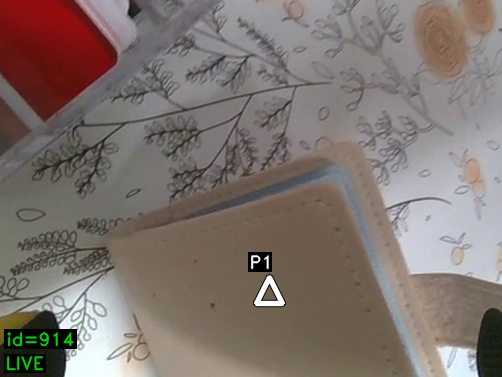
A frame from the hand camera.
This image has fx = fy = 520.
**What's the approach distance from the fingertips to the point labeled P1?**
To be level with the point labeled P1, the gripper must still advance 1.2 centimetres.

